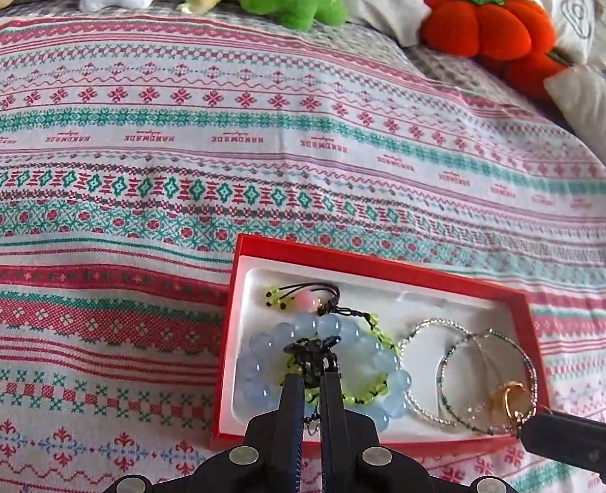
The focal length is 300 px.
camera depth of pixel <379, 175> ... 28.7 cm
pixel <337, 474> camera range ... 6.9 cm
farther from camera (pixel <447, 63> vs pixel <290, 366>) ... pixel <447, 63>
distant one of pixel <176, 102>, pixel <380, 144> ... pixel <380, 144>
